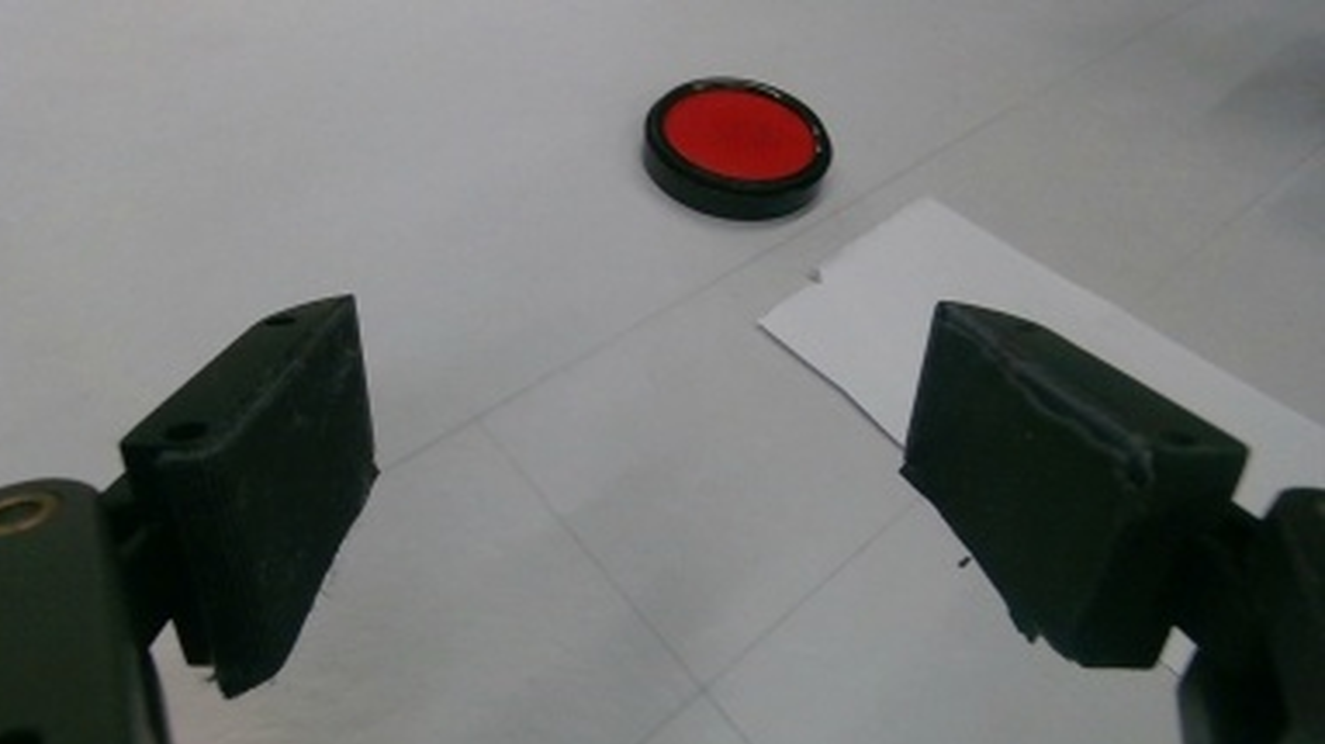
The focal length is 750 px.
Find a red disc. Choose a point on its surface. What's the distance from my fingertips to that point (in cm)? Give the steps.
Where the fingertips would meet: at (624, 382), depth ≈ 10.8 cm
Red disc: at (731, 129), depth ≈ 27.3 cm
Ahead = object depth - fingertip depth = 27.3 - 10.8 = 16.5 cm
Right of the fingertips ≈ 4.6 cm
Down from the fingertips ≈ -10.0 cm
Distance = sqrt(ahead^2 + right^2 + down^2) = sqrt(16.5^2 + 4.6^2 + (-10.0)^2) = 19.8 cm
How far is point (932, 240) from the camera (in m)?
0.264
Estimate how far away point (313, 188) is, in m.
0.254
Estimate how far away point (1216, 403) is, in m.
0.230
